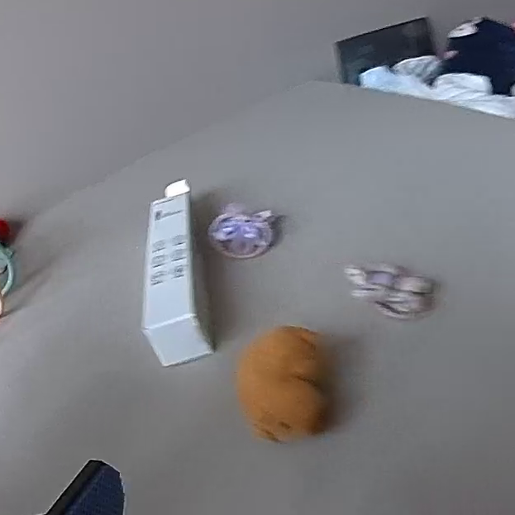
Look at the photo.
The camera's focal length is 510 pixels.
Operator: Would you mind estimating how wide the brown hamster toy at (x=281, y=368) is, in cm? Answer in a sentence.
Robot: The real width of the brown hamster toy at (x=281, y=368) is roughly 3.5 cm.
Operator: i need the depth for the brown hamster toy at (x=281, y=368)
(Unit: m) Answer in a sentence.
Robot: Seen from the camera, the brown hamster toy at (x=281, y=368) lies at a depth of 0.196 m.
